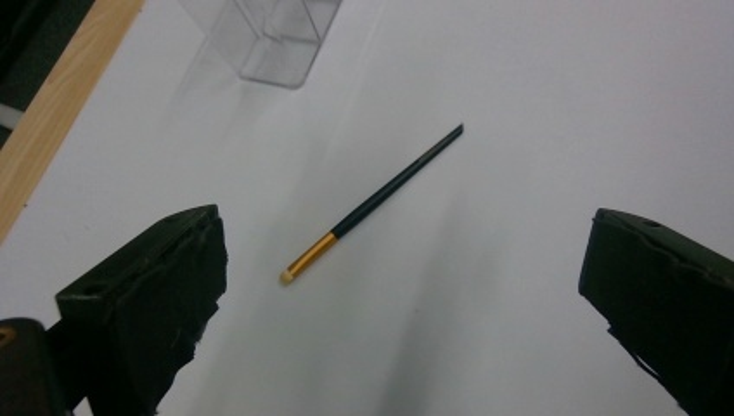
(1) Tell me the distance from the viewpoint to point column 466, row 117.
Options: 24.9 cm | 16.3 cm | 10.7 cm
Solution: 24.9 cm
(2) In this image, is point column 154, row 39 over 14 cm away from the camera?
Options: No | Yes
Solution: Yes
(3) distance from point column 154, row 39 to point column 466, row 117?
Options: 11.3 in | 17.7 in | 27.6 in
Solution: 11.3 in
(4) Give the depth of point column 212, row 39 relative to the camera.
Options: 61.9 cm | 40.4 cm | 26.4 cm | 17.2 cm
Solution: 26.4 cm
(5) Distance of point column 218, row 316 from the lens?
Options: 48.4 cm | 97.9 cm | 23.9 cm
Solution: 23.9 cm
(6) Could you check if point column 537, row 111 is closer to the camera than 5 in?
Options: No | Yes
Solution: No
